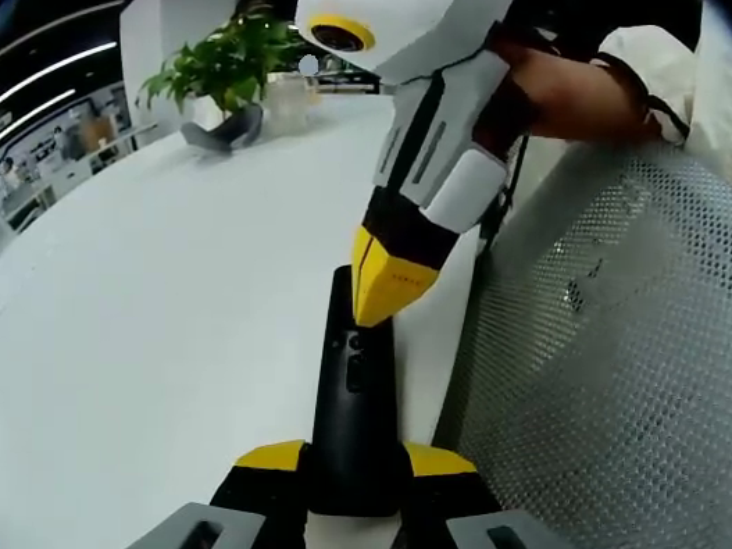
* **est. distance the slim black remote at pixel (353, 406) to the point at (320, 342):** 5.3 centimetres
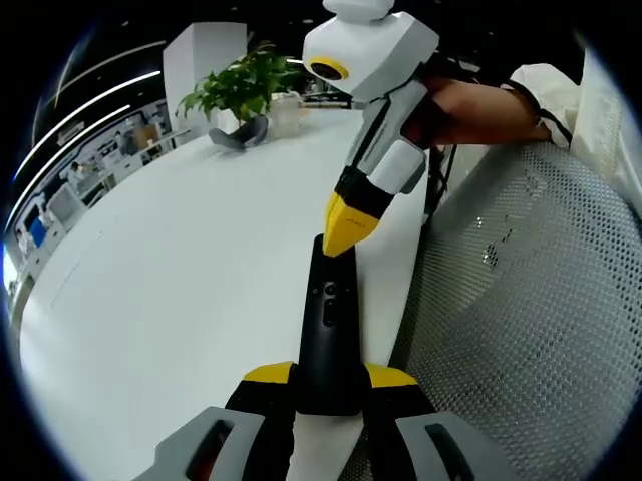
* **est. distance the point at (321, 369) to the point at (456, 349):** 9.3 centimetres
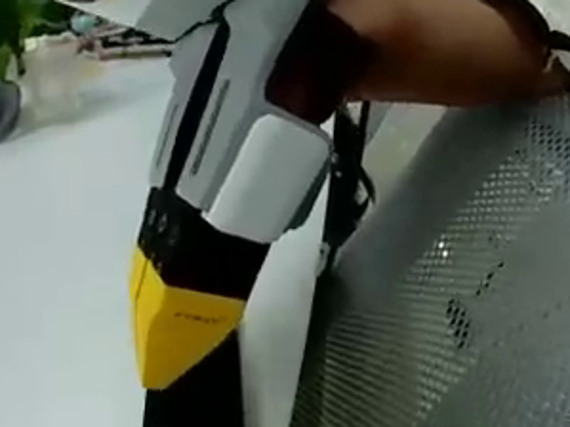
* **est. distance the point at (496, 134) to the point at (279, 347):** 14.5 centimetres
